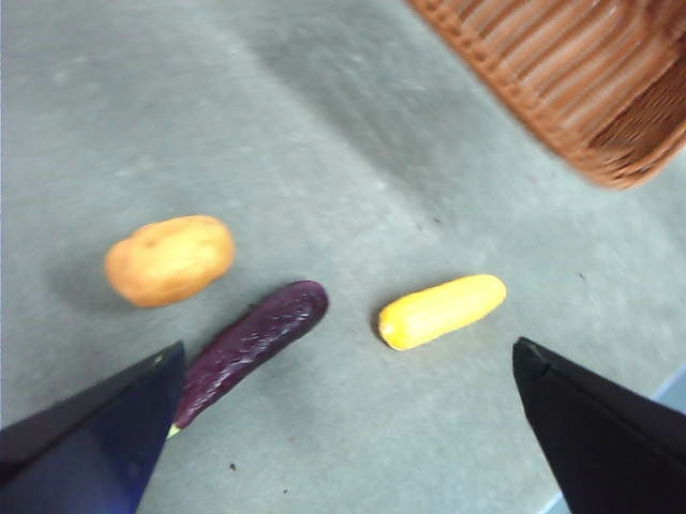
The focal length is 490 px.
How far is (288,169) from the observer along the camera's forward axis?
487 mm

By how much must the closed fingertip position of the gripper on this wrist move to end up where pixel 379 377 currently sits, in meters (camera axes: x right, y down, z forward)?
(0.023, 0.070, 0.261)

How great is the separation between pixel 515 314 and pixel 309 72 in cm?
35.9

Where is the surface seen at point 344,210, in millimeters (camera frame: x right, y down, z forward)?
(-7, -47, 479)

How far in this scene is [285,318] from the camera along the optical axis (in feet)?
1.18

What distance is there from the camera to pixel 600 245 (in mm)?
550

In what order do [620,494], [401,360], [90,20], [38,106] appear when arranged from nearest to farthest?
[620,494]
[401,360]
[38,106]
[90,20]

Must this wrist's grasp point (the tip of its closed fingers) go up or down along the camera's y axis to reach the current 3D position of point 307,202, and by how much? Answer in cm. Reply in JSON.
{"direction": "up", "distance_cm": 8.0}

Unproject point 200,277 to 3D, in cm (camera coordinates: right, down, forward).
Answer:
(-11.1, 1.5, 36.0)

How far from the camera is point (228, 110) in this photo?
1.668 feet

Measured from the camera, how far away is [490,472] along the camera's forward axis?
14.82 inches

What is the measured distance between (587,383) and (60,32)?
23.39 inches

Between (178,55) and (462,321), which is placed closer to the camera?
(462,321)

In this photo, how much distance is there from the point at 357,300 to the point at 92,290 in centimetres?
21.0

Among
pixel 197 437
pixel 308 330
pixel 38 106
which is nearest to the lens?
pixel 197 437

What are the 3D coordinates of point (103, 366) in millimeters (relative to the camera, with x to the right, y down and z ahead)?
(-174, 77, 344)

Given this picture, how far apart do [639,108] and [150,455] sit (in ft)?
1.36

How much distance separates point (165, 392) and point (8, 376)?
283 millimetres

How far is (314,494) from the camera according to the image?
0.34 m

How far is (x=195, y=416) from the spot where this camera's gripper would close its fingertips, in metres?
0.23

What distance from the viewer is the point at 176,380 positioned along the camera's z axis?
0.12 m

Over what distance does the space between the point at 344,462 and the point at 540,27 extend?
14.49 inches

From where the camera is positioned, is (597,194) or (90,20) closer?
(90,20)

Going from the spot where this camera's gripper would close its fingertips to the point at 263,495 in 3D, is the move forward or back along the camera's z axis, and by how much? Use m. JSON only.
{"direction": "forward", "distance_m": 0.194}

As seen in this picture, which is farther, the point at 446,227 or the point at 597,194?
the point at 597,194

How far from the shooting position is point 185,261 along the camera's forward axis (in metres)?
0.35

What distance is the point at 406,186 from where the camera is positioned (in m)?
0.52
